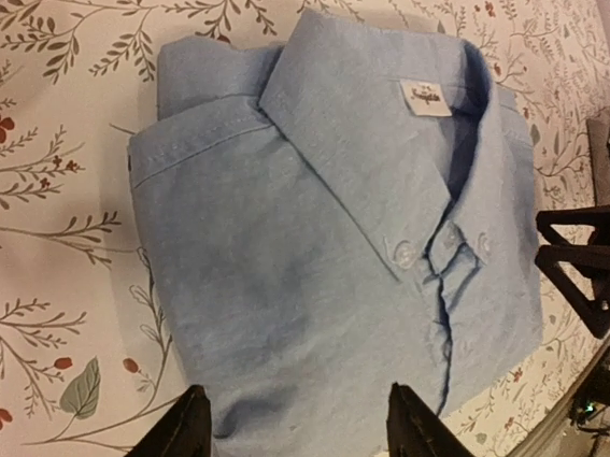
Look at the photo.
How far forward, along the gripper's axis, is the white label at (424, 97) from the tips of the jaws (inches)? Approx. 4.6 in.
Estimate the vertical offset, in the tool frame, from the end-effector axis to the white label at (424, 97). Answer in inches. It's 2.7 in up in the gripper's frame.
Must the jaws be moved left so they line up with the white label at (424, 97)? No.
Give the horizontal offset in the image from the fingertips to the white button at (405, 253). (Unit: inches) It comes to 1.8 in to the right.
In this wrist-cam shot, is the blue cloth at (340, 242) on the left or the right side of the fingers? That's right.
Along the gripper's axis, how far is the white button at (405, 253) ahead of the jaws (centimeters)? That'd be 7.1 cm.
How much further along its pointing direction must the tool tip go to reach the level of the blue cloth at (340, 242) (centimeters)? Looks like 6.1 cm.
